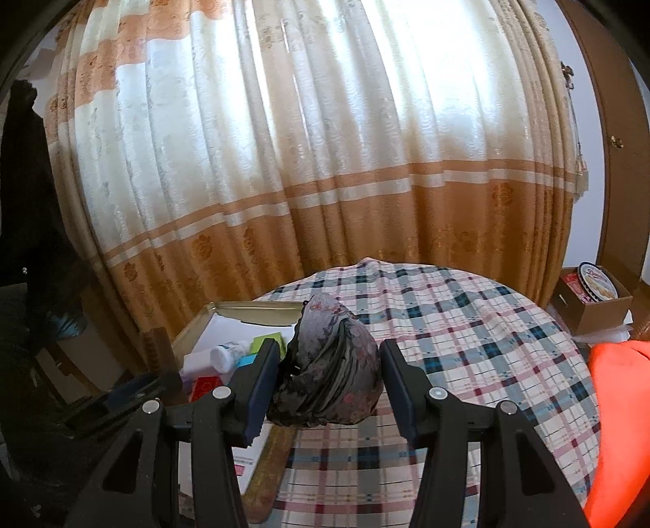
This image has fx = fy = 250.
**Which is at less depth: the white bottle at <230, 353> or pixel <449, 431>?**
pixel <449, 431>

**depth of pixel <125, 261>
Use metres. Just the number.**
0.742

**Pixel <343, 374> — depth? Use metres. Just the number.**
0.097

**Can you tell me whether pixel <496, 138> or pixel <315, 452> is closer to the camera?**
pixel <315, 452>

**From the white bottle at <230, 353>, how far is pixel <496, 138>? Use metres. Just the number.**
0.832

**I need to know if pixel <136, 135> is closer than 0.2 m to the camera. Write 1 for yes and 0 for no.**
0

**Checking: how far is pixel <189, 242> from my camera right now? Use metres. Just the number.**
0.679

